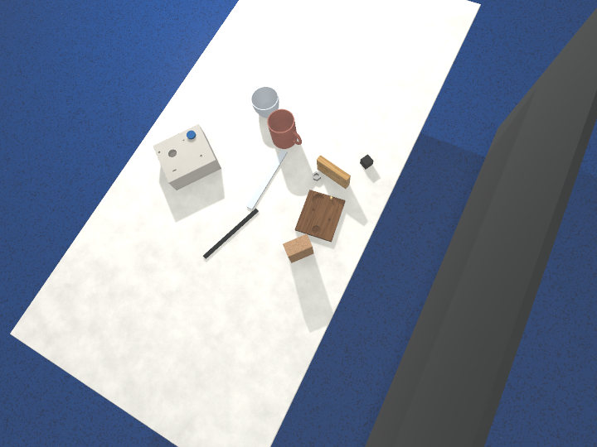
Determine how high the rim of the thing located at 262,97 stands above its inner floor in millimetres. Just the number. 67
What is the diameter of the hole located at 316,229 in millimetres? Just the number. 26
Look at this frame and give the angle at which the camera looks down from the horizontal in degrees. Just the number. 72
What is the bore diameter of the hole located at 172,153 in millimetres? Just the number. 29
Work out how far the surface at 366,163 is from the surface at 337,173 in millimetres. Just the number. 115
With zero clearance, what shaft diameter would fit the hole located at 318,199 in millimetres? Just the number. 38
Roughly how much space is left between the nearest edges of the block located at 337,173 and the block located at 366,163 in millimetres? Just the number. 74
